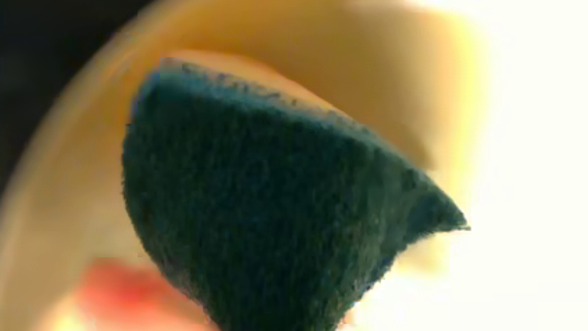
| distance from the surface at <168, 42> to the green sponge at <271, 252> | 0.050 metres |
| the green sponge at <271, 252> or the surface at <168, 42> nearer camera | The green sponge at <271, 252> |
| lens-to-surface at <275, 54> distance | 0.098 metres |
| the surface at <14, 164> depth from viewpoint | 0.094 metres |
